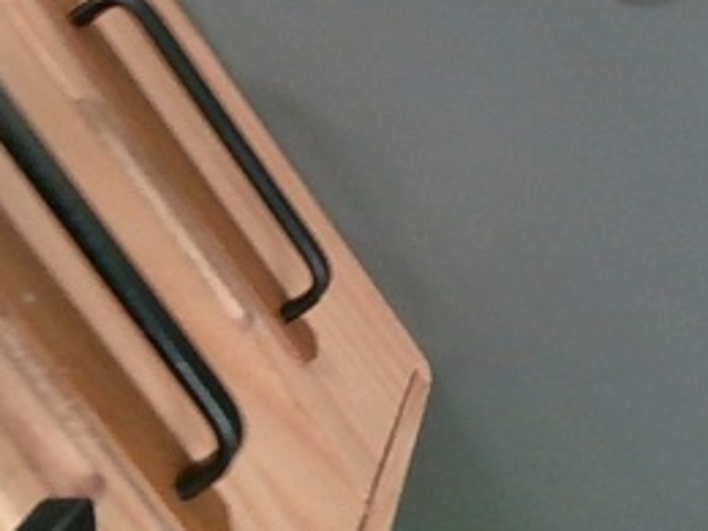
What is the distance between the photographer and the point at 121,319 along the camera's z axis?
370mm

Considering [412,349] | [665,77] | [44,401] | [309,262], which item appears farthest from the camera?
[412,349]

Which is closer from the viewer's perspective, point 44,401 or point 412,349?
point 44,401

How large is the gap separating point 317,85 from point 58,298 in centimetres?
26.9

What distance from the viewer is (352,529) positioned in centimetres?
44.6

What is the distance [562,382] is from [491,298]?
0.066m

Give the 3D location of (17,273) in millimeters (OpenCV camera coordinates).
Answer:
(-104, 2, 340)

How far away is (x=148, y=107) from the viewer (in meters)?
0.480

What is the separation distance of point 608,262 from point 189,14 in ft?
0.895

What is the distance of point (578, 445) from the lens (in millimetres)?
628

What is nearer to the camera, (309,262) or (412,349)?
(309,262)

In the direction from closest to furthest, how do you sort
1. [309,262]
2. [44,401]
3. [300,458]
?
[44,401] → [300,458] → [309,262]

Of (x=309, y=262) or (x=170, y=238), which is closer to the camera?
(x=170, y=238)

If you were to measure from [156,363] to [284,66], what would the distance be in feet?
0.844

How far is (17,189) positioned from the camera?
0.362 meters

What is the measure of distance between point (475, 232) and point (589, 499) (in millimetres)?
181

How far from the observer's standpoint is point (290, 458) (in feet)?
1.418

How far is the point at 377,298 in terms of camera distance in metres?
0.613

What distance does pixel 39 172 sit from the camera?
0.324m

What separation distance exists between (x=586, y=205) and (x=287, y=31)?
7.57 inches

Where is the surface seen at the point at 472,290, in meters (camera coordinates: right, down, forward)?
(0.069, 0.014, 0.608)

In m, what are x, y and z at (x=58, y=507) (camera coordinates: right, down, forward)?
(-0.038, 0.031, 0.145)

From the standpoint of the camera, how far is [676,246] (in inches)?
22.60
